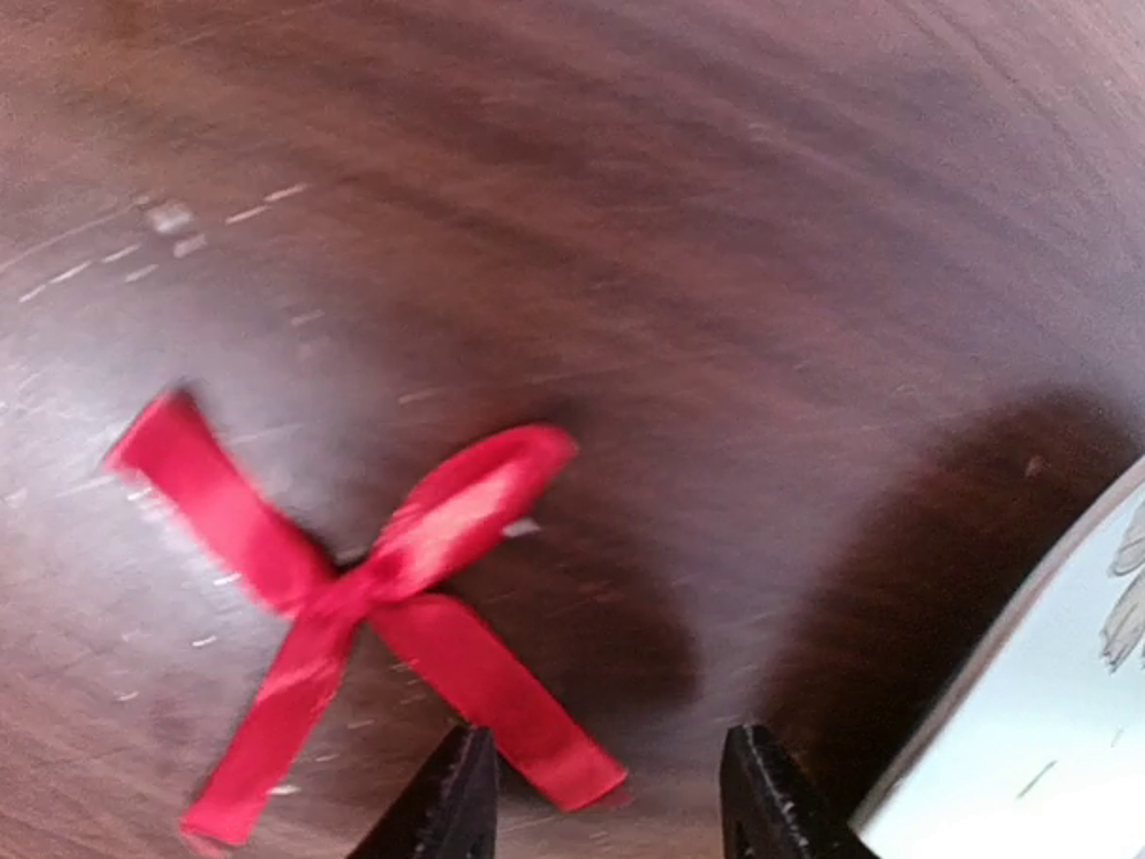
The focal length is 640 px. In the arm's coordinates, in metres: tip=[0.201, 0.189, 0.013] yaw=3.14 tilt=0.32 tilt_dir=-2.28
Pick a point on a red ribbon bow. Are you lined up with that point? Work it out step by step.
Red ribbon bow: at (452, 516)
Going straight down, the gripper lands at: (601, 740)
Gap right in the image: about -0.020 m
Gap up in the image: about 0.043 m
Image right, in the arm's axes = (cos(yaw), sin(yaw)) = (cos(3.14), sin(3.14)) = (-1.000, 0.002)
Image up, in the arm's axes = (-sin(yaw), cos(yaw)) = (-0.002, -1.000)
Move = gap right * image right + gap up * image up = -0.020 * (-1.000, 0.002) + 0.043 * (-0.002, -1.000) = (0.020, -0.043) m
Goal = tip + move = (0.201, 0.189) + (0.020, -0.043) = (0.221, 0.146) m
Length of the move = sqrt(0.020^2 + (-0.043)^2) = 0.047 m
Lined up (within 0.02 m)? 0.047 >= 0.02, so no
